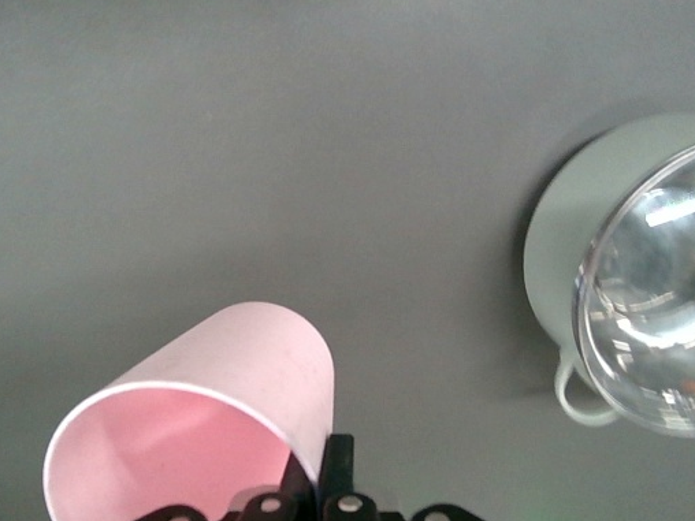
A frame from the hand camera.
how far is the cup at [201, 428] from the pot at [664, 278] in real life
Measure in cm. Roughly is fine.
49cm
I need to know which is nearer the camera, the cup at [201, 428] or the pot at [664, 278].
The cup
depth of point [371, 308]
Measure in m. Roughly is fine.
0.54m
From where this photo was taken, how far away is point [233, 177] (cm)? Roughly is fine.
50cm
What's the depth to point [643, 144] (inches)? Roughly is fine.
17in
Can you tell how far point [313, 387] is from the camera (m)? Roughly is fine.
0.15m
